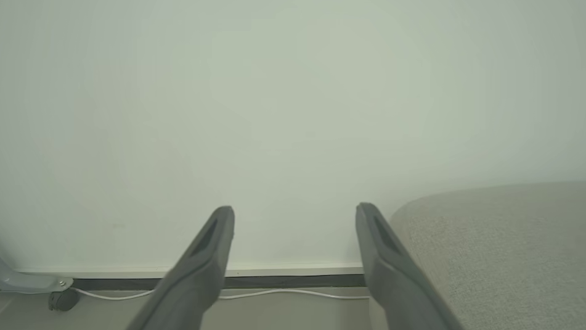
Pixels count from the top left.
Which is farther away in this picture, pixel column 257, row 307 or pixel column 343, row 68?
Pixel column 257, row 307.
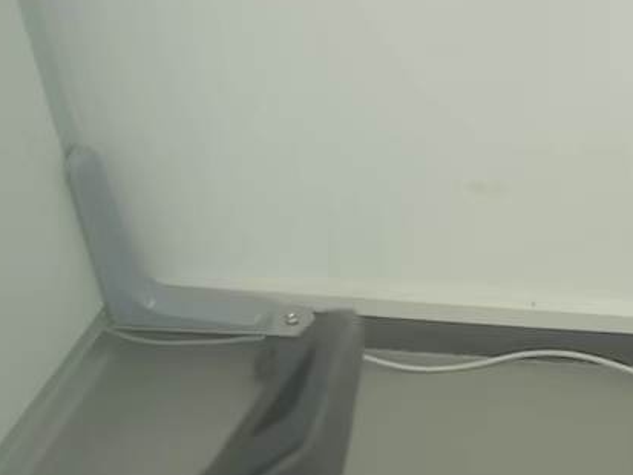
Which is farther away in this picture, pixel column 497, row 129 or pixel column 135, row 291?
Pixel column 135, row 291.
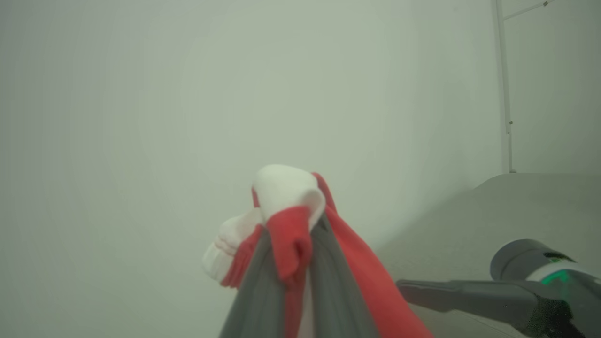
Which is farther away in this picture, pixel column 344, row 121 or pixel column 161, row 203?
Pixel column 344, row 121.
